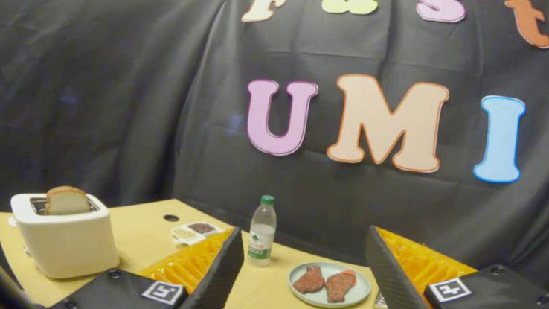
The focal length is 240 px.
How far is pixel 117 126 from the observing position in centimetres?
86.0

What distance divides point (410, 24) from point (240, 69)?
70.8cm

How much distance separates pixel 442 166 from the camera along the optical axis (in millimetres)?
607

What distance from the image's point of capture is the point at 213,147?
3.303ft

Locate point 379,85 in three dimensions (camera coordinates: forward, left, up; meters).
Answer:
(0.699, -0.331, 0.253)

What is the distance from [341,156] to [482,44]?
27.25 inches

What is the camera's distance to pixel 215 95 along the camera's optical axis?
3.376 ft

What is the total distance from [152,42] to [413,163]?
1.17 m

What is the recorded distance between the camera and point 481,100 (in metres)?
0.54

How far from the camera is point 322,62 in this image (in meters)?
0.80

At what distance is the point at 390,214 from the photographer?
2.245ft

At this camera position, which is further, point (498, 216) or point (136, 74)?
point (136, 74)

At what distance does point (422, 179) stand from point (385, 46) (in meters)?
0.52

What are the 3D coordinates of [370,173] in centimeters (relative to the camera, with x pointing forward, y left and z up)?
(71.6, -29.7, -7.3)

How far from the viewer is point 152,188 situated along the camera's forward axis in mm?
995

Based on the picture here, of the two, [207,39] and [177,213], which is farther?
[207,39]

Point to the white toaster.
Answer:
(66, 236)

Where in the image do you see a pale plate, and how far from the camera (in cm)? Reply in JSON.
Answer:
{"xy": [330, 301], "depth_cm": 42.8}

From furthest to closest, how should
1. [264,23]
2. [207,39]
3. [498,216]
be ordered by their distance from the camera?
[207,39], [264,23], [498,216]

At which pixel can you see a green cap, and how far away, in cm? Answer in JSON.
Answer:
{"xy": [268, 201], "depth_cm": 57.6}
